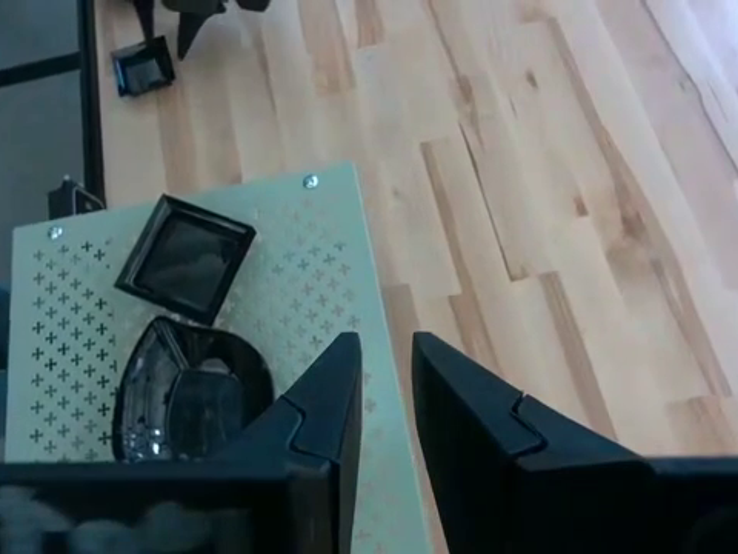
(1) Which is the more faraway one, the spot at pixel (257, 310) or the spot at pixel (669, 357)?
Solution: The spot at pixel (669, 357)
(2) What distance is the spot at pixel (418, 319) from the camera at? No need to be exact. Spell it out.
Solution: Forty-four centimetres
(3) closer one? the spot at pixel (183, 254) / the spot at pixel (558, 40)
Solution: The spot at pixel (183, 254)
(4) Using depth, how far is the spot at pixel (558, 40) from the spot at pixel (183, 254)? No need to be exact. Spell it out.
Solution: Forty-four centimetres
